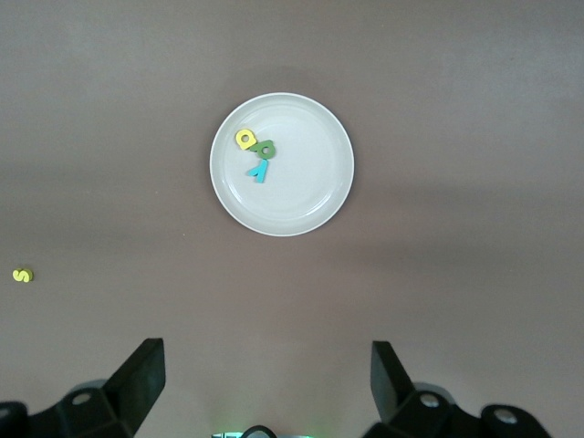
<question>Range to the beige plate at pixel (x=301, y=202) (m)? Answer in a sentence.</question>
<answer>The beige plate at pixel (x=301, y=202) sits about 0.52 metres away.</answer>
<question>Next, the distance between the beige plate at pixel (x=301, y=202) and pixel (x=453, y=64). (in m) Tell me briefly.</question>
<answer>approx 0.28 metres</answer>
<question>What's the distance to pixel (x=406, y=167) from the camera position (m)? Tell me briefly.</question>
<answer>0.51 metres from the camera.</answer>
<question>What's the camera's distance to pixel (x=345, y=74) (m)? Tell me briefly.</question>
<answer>0.47 metres or so.</answer>
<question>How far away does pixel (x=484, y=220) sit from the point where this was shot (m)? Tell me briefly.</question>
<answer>About 0.53 metres from the camera.</answer>
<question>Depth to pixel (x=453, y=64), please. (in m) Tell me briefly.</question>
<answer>Around 0.47 metres.</answer>
